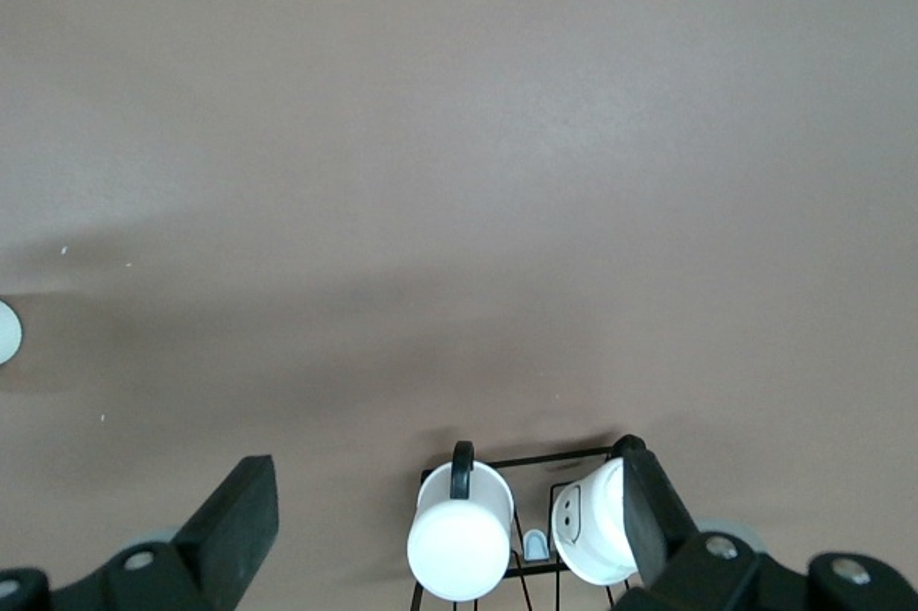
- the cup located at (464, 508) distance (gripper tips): 36.9 cm
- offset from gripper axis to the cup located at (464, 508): 0.8 cm to the left, 19.7 cm down
